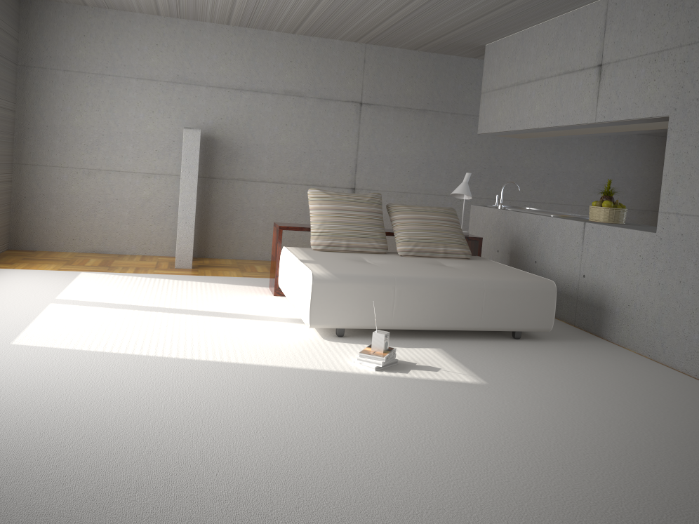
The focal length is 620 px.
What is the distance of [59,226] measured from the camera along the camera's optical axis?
26.0 ft

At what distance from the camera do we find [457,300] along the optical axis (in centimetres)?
508

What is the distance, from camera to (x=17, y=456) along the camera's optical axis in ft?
8.76

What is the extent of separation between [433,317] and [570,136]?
144 inches

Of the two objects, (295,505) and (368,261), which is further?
(368,261)

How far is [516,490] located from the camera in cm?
274

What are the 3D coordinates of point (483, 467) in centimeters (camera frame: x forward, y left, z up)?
(293, -61, -94)

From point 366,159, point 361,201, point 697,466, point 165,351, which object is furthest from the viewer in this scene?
point 366,159

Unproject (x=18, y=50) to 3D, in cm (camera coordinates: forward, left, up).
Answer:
(749, 410, 261)

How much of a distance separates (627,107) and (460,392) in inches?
124

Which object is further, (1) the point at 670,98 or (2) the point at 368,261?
(2) the point at 368,261

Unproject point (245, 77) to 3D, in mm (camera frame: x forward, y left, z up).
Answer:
(8210, 1409, 2491)

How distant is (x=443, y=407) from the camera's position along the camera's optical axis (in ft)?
11.9

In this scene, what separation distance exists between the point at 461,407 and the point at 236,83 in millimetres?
5984

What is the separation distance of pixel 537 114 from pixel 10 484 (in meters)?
6.04

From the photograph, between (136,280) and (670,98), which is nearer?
(670,98)

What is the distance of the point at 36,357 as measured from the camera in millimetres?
3910

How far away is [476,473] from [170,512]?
4.36ft

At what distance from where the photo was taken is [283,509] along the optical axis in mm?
2437

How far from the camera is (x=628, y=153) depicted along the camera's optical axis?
9.85m

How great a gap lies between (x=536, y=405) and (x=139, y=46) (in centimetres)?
664

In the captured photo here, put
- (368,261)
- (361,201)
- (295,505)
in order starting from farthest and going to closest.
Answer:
(361,201)
(368,261)
(295,505)

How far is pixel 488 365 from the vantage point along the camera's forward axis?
4545 millimetres
